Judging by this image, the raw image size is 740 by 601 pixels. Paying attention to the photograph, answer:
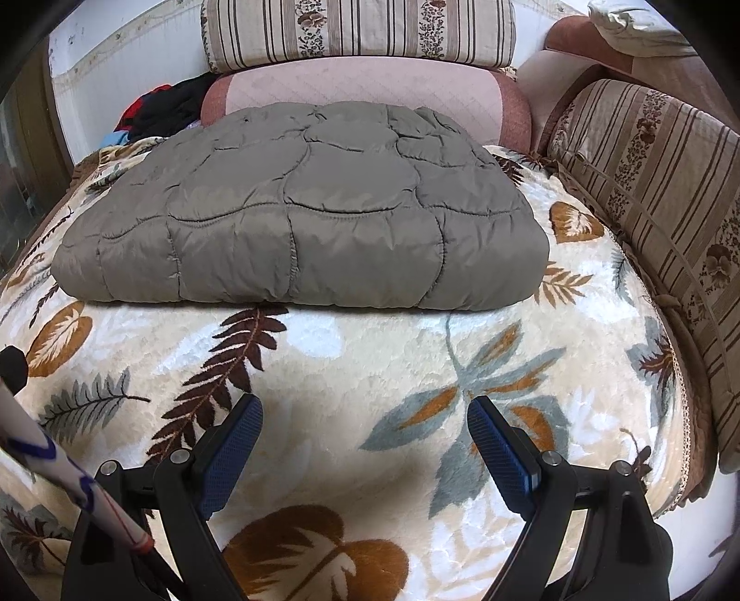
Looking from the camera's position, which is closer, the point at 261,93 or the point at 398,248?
the point at 398,248

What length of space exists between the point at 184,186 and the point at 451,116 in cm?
55.7

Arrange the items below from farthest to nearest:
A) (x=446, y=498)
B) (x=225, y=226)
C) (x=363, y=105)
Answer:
(x=363, y=105) → (x=225, y=226) → (x=446, y=498)

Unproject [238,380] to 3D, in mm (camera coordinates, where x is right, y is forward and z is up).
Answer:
(-93, 190, -45)

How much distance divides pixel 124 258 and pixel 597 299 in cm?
47.6

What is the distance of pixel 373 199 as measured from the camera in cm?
18.2

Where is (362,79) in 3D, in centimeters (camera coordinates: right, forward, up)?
(-0.7, 44.3, 50.7)

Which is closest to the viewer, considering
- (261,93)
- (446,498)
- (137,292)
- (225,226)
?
(446,498)

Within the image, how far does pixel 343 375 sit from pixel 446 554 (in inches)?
5.67

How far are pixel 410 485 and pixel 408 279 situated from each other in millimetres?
136

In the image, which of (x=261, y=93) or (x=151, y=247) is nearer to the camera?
(x=151, y=247)

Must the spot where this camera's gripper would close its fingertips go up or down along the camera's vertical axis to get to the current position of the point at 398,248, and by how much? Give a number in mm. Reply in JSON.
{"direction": "up", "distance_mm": 82}

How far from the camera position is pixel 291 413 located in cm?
17.9

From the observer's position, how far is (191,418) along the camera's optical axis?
0.167 metres

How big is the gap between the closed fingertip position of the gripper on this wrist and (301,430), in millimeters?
70

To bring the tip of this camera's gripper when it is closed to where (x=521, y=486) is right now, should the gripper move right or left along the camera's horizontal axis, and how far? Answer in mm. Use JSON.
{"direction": "right", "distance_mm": 44}

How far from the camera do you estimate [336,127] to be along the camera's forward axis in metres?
0.247

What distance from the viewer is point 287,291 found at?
0.202 metres

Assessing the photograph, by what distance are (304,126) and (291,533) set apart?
0.347 m

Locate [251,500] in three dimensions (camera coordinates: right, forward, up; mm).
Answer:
(-70, 139, -112)

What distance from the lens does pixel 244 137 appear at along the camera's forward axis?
0.732 ft

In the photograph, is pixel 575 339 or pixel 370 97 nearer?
pixel 575 339

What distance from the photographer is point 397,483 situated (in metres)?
0.154

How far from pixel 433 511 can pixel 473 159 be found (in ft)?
1.037

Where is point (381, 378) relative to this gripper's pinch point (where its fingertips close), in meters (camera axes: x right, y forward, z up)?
(0.010, 0.070, -0.006)

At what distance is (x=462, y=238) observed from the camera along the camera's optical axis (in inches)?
7.13

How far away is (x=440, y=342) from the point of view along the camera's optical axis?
220 mm
